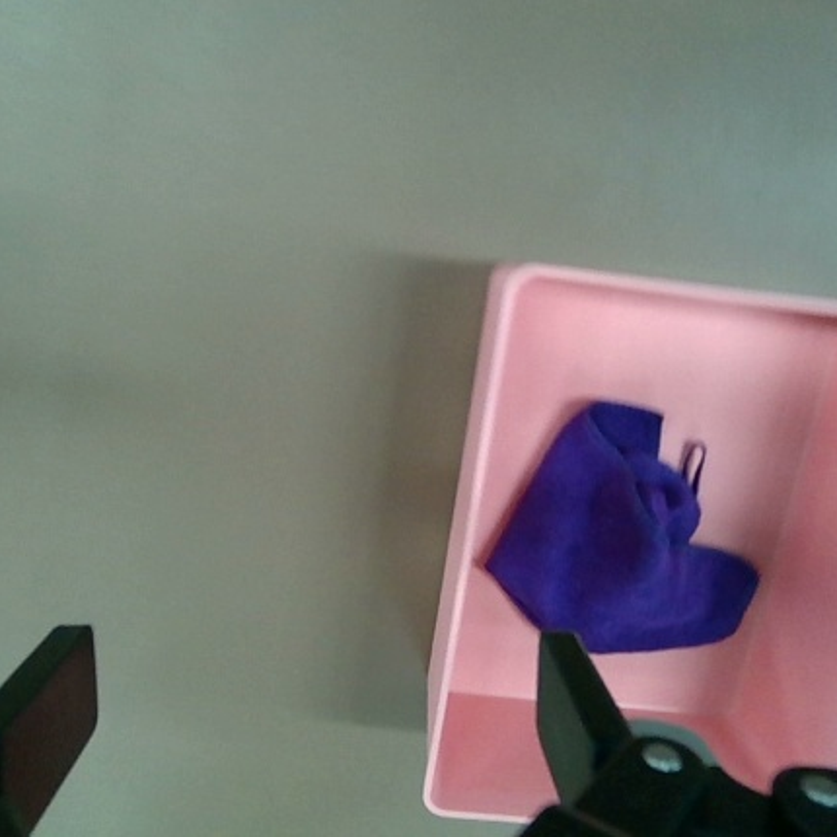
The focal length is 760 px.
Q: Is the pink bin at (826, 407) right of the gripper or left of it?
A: right
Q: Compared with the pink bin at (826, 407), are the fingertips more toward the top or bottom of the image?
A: bottom
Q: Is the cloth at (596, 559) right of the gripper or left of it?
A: right
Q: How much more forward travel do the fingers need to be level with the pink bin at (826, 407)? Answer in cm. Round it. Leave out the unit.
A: 31
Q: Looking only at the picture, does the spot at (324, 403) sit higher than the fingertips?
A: yes
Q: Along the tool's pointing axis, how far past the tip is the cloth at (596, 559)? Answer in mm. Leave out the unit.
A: 298
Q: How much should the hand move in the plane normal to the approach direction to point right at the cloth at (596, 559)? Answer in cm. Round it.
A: 15 right / 9 down
